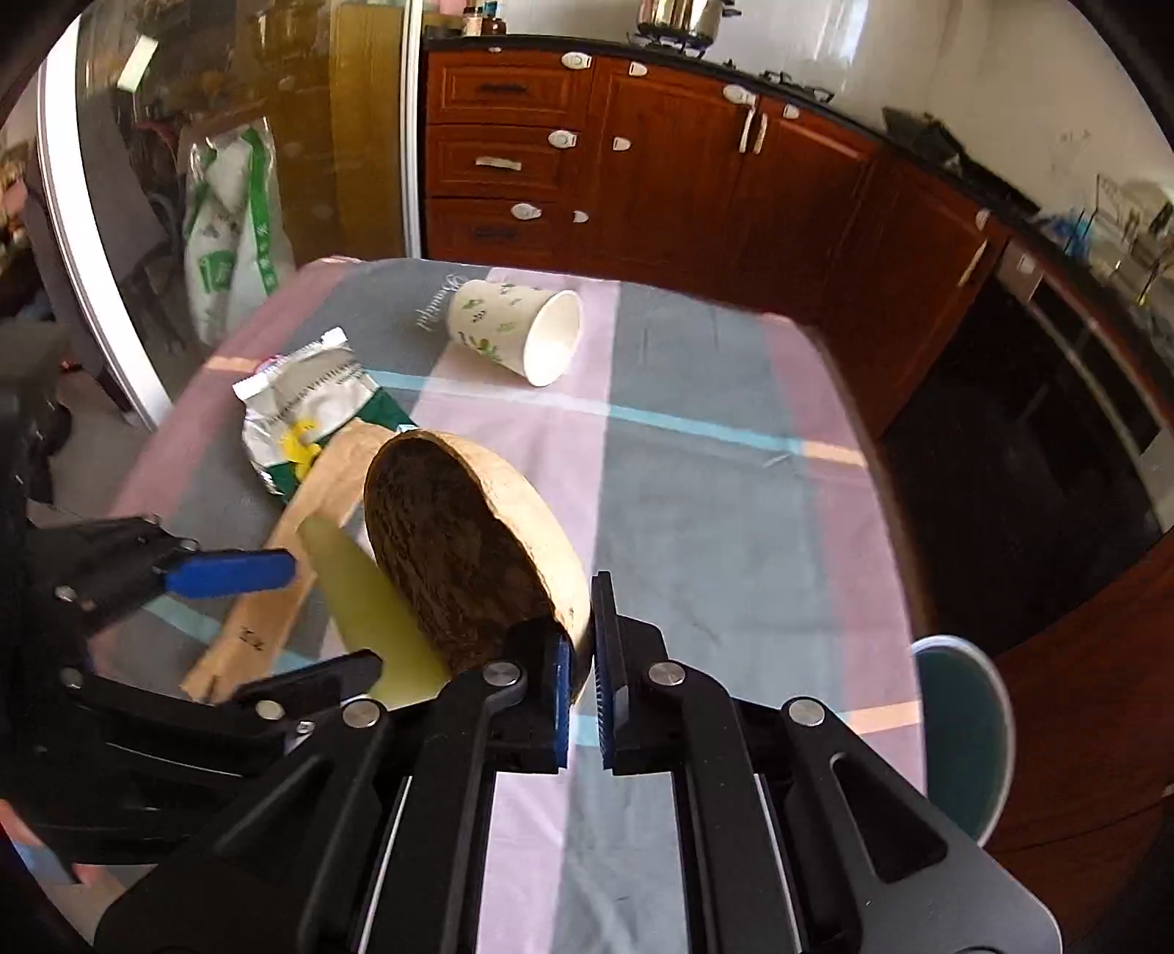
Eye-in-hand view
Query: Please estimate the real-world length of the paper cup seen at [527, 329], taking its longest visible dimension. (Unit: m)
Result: 0.098 meters.
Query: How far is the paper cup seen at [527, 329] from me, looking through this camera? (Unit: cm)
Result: 27.2 centimeters.
